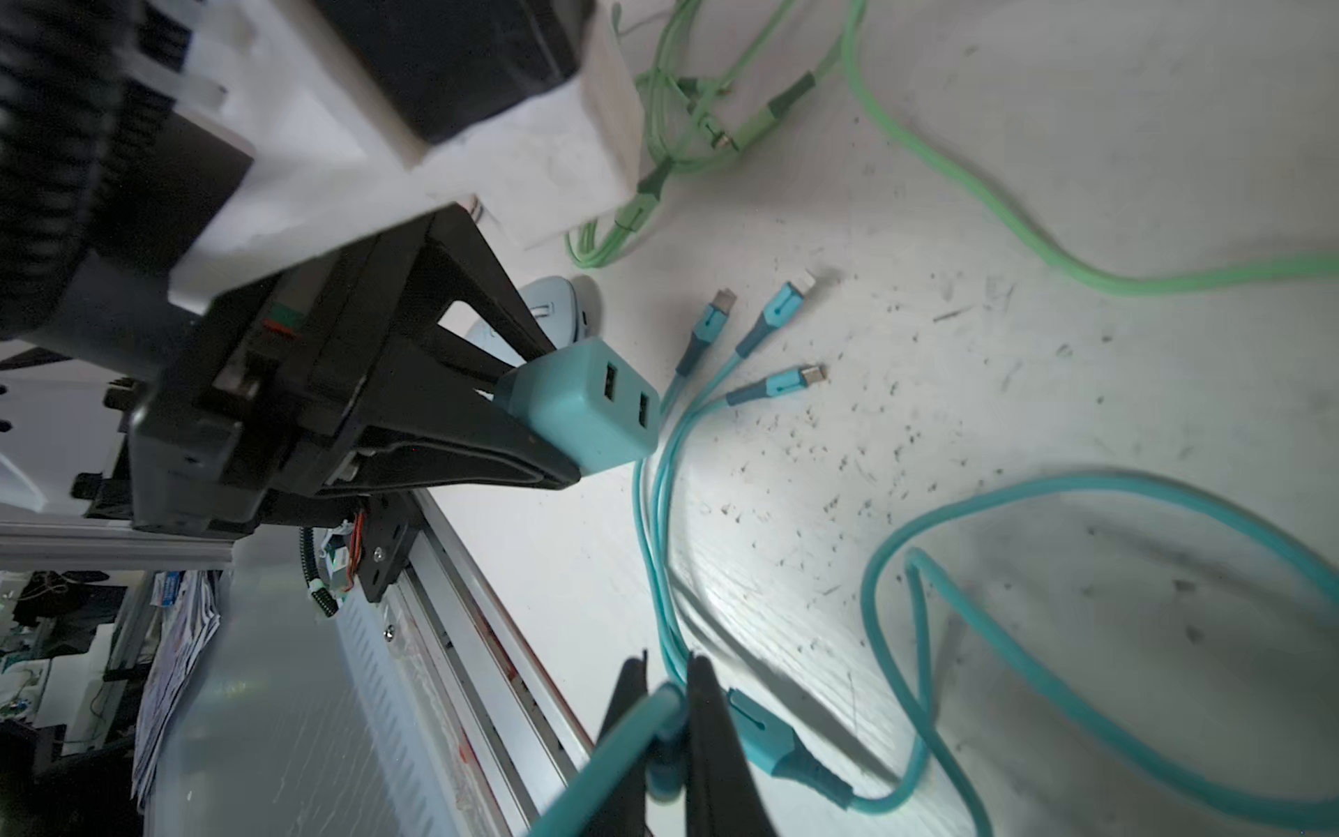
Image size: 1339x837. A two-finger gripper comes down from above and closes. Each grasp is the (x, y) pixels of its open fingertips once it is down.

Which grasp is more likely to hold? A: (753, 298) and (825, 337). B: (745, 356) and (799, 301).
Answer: A

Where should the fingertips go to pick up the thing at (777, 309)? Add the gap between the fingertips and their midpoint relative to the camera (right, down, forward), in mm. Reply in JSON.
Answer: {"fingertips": [[752, 279], [817, 372]], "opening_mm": 52, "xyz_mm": [47, -34, 188]}

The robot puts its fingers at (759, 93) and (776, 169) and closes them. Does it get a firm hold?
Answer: Yes

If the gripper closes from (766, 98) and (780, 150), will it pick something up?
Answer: Yes

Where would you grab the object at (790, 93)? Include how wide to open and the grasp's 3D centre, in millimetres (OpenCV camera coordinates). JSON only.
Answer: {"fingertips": [[764, 96], [782, 153]], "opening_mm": 36, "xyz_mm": [50, -125, 217]}

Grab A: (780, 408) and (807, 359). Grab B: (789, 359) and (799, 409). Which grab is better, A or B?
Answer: B

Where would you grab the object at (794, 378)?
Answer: [[785, 359], [795, 412]]

